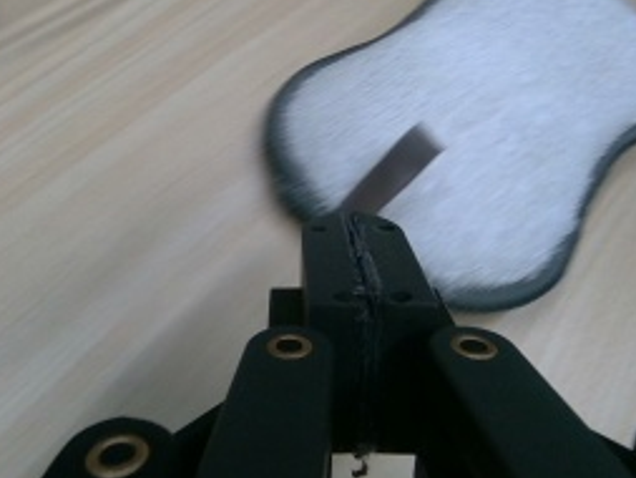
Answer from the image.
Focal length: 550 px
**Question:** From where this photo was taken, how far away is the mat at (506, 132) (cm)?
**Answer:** 18.0 centimetres

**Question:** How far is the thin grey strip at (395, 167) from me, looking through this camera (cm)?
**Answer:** 15.1 centimetres

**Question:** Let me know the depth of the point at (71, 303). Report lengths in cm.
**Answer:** 13.5 centimetres

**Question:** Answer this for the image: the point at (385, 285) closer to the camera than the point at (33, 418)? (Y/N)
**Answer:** Y

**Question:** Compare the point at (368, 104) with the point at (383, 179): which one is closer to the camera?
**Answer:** the point at (383, 179)

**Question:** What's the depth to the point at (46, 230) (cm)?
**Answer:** 14.2 centimetres

